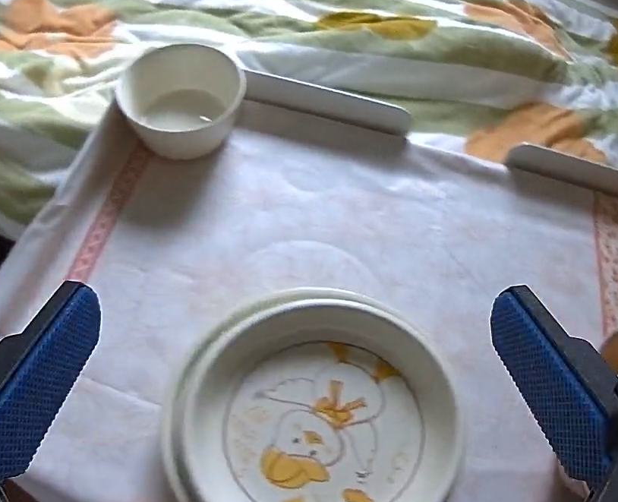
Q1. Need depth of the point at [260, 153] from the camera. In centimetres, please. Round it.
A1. It's 42 centimetres away.

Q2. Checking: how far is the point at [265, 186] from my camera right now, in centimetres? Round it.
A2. Around 40 centimetres.

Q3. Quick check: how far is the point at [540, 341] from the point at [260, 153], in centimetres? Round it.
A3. About 35 centimetres, straight-line.

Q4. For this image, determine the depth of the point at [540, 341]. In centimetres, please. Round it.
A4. Looks like 9 centimetres.

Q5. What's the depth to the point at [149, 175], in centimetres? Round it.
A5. Close to 39 centimetres.

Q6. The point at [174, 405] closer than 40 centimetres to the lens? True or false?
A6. True.

